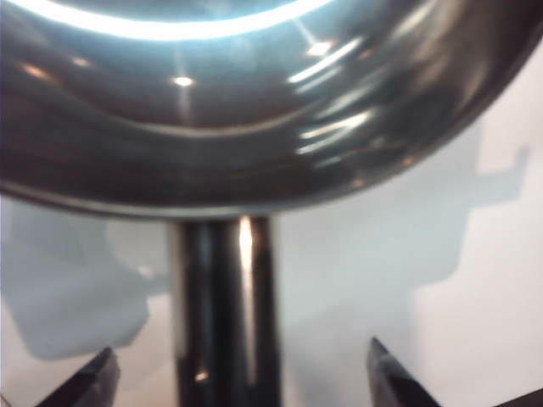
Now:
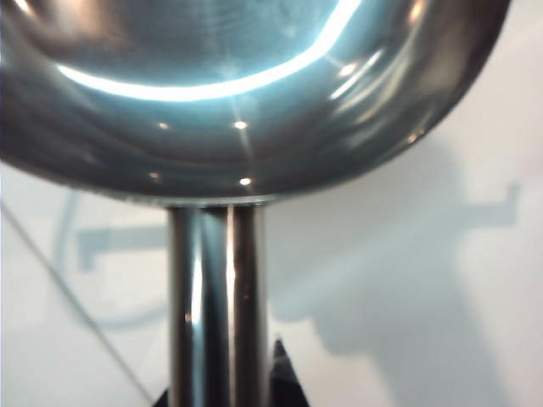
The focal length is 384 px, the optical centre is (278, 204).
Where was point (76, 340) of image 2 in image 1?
out of view
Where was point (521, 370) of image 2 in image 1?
[449, 354]
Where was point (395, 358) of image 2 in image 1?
[327, 328]
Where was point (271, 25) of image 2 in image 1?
out of view
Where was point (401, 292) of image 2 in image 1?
[357, 256]
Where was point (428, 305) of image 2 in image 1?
[382, 275]
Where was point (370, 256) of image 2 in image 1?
[335, 205]
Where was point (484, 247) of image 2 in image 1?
[466, 218]
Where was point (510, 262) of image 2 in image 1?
[484, 240]
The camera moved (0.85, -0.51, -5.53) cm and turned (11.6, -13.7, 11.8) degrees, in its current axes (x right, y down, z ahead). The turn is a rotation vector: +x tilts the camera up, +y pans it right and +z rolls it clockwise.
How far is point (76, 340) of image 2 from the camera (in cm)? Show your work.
Same point in image 1: out of view, so can't triangulate
Estimated depth ≈ 16.9 cm
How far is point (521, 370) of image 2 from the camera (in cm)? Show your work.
Same point in image 1: (449, 354)
Lens distortion: small
Without the rotation = (449, 354) rotated by (-11.6, 13.7, -11.8) degrees = (650, 427)
Disparity in x = 650 − 521 = 129 px
Pixels from centre = 650 − 278 = 372 px
Depth = (focal length × move right − pixels from centre × move ahead) ÷ disparity = (384 × 0.85 − 372 × (-5.53)) ÷ 129 = (326.4 − (-2057.16)) ÷ 129 = 2383.56 ÷ 129 = 18.5 cm
